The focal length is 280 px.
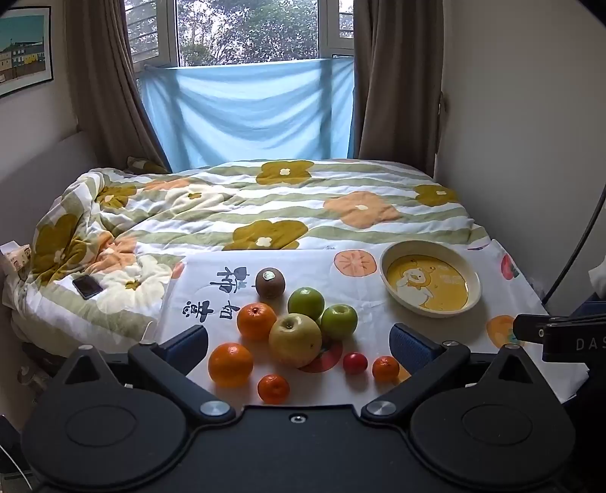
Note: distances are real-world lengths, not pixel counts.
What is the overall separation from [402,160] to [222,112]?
113.1 centimetres

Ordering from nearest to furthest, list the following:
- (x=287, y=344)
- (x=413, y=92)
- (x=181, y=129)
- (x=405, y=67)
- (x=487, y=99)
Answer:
(x=287, y=344), (x=487, y=99), (x=405, y=67), (x=413, y=92), (x=181, y=129)

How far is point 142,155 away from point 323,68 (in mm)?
1245

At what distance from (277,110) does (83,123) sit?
1242 millimetres

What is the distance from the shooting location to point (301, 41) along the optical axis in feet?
4.17

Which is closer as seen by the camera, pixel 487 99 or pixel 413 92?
pixel 487 99

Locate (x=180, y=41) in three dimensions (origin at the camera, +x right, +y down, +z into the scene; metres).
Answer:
(-0.698, -1.320, 1.185)

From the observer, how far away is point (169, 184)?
3.986 ft

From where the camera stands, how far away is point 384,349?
386 millimetres

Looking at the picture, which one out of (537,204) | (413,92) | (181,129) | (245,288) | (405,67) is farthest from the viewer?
(181,129)

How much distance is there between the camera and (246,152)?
1650 mm

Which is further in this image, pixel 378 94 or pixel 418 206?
pixel 378 94

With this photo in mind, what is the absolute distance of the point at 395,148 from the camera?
1.53m

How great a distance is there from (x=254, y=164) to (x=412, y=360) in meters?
1.42

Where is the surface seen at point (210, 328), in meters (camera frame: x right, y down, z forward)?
(-0.137, 0.102, 0.421)

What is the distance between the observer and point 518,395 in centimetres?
5.4

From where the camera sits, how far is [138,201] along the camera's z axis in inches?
43.57

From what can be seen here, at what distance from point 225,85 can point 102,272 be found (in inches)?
49.00

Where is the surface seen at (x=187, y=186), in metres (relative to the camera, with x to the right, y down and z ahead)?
(-0.513, -0.359, 1.208)

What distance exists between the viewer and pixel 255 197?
1164mm

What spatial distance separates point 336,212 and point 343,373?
0.75 meters

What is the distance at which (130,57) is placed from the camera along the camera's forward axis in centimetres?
108.1

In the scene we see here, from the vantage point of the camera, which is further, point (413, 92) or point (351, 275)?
point (413, 92)
